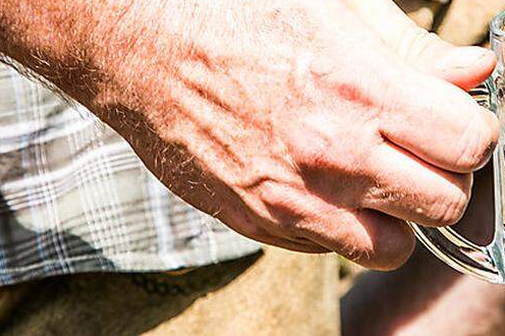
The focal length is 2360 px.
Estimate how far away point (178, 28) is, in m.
0.785
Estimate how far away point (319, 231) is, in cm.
79.4
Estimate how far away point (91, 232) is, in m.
0.938
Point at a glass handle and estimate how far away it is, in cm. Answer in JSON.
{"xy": [456, 242], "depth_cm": 82.1}
